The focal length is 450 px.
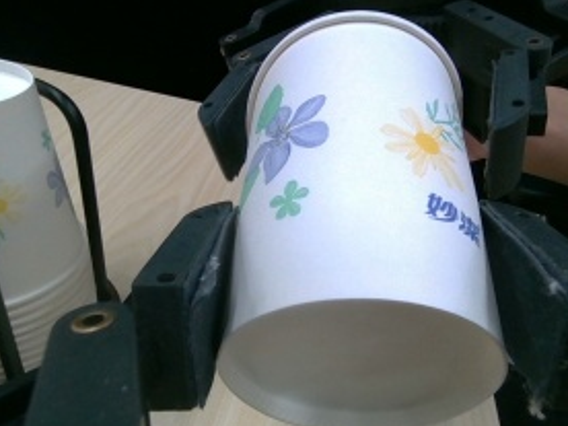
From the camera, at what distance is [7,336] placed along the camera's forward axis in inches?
7.05

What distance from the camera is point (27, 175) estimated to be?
17.2cm

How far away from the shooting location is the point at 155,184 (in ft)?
1.253

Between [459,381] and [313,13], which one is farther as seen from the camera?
[313,13]

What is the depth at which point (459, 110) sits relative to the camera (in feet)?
0.345

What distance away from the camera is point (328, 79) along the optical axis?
0.090 metres

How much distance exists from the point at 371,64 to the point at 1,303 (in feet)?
0.517

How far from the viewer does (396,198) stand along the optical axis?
0.238ft

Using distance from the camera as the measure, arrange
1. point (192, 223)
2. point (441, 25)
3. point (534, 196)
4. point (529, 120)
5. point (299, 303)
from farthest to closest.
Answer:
1. point (534, 196)
2. point (441, 25)
3. point (529, 120)
4. point (192, 223)
5. point (299, 303)

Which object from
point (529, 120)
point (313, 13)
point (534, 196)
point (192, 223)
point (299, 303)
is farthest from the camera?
point (534, 196)

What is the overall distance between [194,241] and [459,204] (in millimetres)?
47

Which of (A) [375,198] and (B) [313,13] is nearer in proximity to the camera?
(A) [375,198]

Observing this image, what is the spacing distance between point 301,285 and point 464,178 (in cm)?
4.1

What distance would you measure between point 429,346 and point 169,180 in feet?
1.126

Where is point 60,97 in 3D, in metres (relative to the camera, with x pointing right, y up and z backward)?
(-0.095, 0.049, -0.196)

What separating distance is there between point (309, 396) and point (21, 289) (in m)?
0.148

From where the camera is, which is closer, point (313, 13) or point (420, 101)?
point (420, 101)

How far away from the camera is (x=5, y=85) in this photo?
6.63 inches

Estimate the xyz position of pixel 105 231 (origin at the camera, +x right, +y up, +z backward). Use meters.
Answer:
(-0.125, -0.013, -0.324)

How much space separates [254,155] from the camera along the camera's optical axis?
9.4cm

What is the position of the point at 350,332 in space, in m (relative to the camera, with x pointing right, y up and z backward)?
(0.011, -0.019, -0.070)

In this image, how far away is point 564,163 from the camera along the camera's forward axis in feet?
1.105
